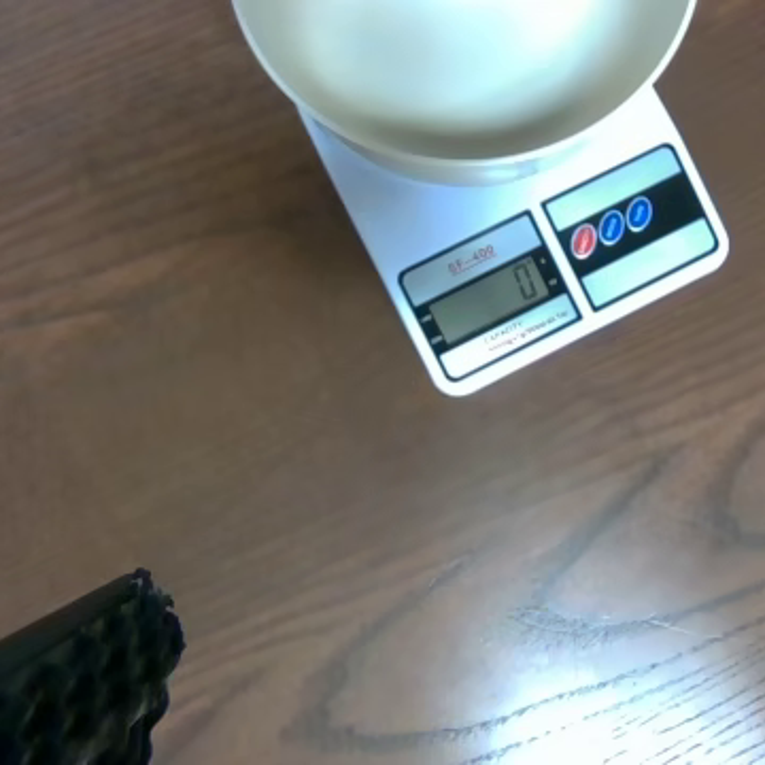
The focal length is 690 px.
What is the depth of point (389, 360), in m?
0.33
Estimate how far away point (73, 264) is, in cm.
32.8
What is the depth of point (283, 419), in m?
0.32
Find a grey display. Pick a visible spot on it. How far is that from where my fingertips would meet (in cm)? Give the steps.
Where the fingertips would meet: pixel (479, 627), depth ≈ 9.5 cm
Grey display: pixel (511, 290), depth ≈ 31.2 cm
Ahead = object depth − fingertip depth = 31.2 − 9.5 = 21.7 cm
Right of the fingertips ≈ 1.2 cm
Down from the fingertips ≈ -7.6 cm
Total distance = √(ahead² + right² + down²) = √(21.7² + 1.2² + (-7.6)²) = 23.0 cm
